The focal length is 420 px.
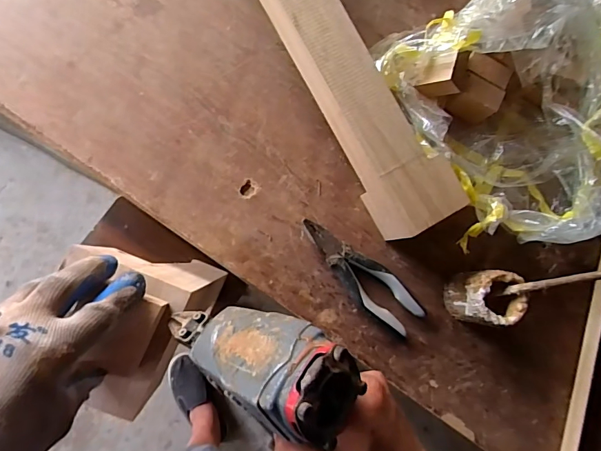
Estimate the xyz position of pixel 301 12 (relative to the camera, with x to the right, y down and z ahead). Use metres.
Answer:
(0.002, -0.244, 0.479)

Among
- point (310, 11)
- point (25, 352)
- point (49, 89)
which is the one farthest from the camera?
point (49, 89)

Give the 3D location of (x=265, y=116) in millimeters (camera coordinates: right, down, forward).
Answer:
(-46, -148, 570)

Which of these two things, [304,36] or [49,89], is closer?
[304,36]

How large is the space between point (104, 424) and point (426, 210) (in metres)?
1.077

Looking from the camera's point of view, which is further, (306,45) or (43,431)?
(306,45)

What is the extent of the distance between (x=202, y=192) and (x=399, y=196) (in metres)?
0.246

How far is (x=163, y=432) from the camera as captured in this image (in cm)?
118.5

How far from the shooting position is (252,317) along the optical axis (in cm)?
28.6

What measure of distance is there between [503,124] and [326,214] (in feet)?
0.963

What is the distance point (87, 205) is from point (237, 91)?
2.696ft

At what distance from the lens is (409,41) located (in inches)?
21.35

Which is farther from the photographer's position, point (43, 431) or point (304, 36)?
point (304, 36)

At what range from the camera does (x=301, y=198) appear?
56.4cm

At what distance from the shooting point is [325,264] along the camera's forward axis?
560 millimetres

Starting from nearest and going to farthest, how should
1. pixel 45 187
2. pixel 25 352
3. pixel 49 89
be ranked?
1. pixel 25 352
2. pixel 49 89
3. pixel 45 187

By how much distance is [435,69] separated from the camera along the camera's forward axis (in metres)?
0.543

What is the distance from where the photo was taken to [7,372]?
0.806 feet

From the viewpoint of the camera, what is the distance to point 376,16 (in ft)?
1.974

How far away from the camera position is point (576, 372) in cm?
55.2

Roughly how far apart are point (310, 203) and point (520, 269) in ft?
1.011

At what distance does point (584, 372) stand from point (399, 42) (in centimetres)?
48.7

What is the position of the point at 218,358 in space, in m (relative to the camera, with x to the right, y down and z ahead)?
(-0.050, 0.083, 0.267)
